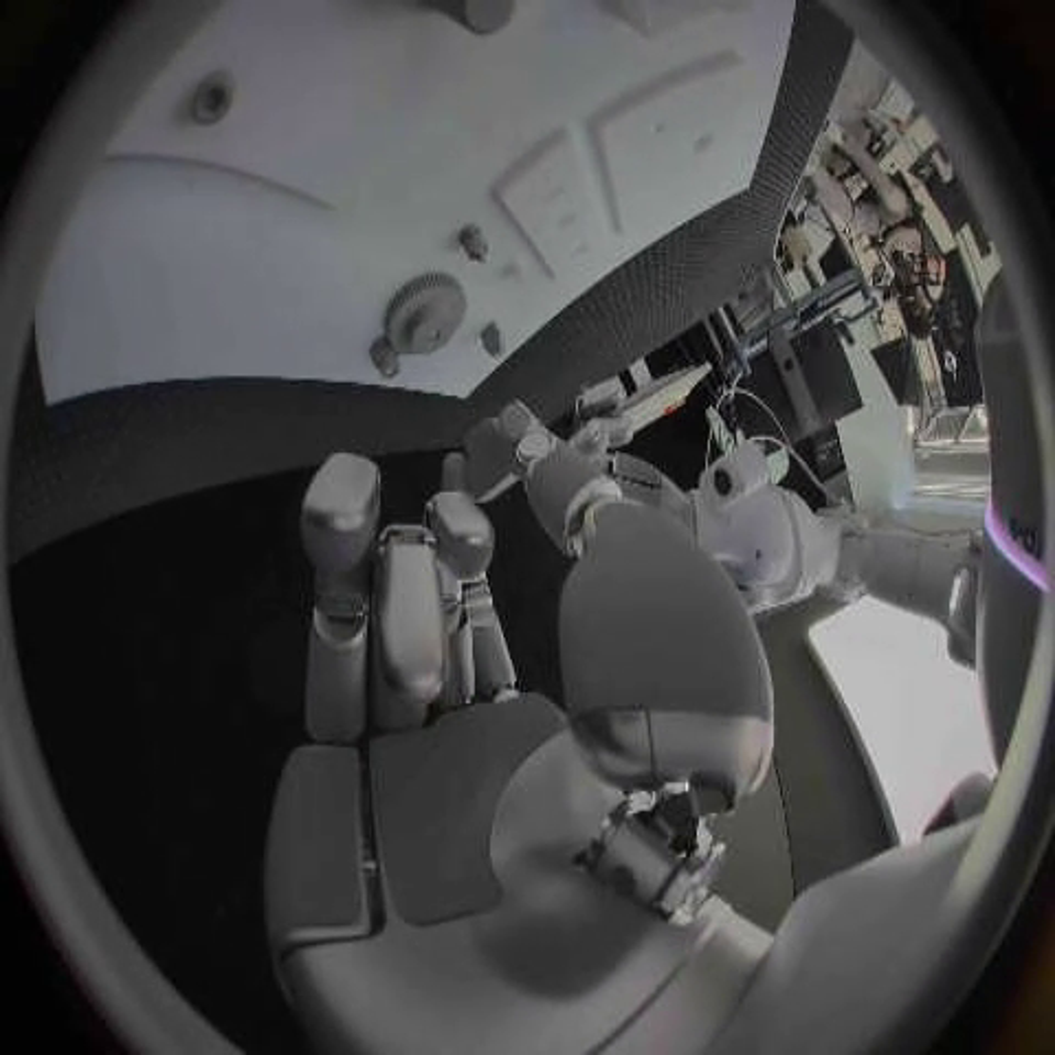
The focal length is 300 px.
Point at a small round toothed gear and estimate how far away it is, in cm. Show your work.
Position in the image: (427, 313)
Edges: (425, 275), (425, 352)
Size in pixels = 352 − 275 = 77 px
Physical size ≈ 4.5 cm
Depth = focal length × physical size / size in pixels = 300 × 4.5 / 77 = 17.5 cm
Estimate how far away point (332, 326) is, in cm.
15.0
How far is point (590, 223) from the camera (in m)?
0.173
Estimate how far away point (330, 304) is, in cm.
13.5
